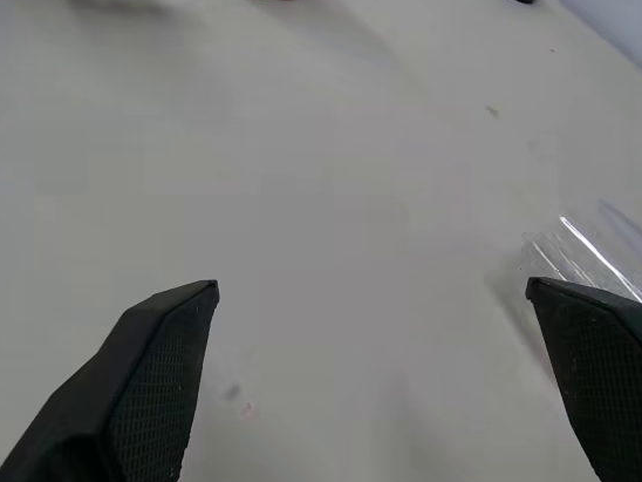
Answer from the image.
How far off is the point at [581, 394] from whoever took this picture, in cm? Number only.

8.1

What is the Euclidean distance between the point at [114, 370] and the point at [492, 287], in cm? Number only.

19.6

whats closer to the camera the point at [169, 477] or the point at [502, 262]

point at [169, 477]

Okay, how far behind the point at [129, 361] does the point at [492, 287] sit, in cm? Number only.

16.0

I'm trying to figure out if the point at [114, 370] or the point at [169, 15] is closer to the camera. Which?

point at [114, 370]

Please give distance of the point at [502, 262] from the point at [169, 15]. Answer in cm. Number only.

24.4

